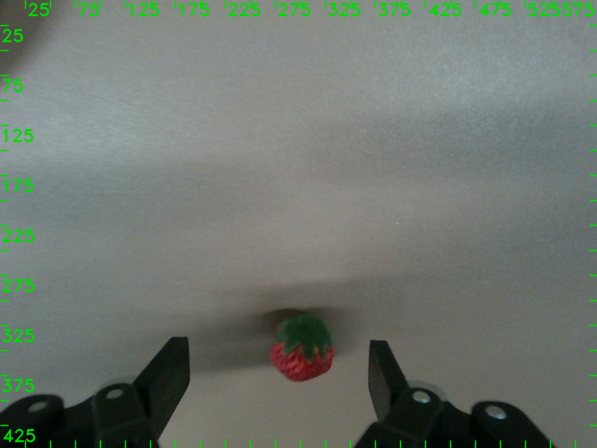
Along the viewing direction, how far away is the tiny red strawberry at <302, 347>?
The tiny red strawberry at <302, 347> is at a depth of 17.3 cm.

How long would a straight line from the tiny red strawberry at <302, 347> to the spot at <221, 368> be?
The real-world distance between the tiny red strawberry at <302, 347> and the spot at <221, 368> is approximately 5.5 cm.

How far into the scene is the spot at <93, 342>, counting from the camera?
In camera coordinates, the spot at <93, 342> has a depth of 19.3 cm.

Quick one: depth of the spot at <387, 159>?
Relative to the camera, the spot at <387, 159> sits at a depth of 17.3 cm.

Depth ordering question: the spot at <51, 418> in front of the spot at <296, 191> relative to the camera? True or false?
true

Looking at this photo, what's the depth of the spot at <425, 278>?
The depth of the spot at <425, 278> is 18.8 cm.

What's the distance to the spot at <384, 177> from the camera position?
From the lens, the spot at <384, 177> is about 17.5 cm away.

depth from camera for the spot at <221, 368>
The distance from the camera to the spot at <221, 368> is 19.8 cm.

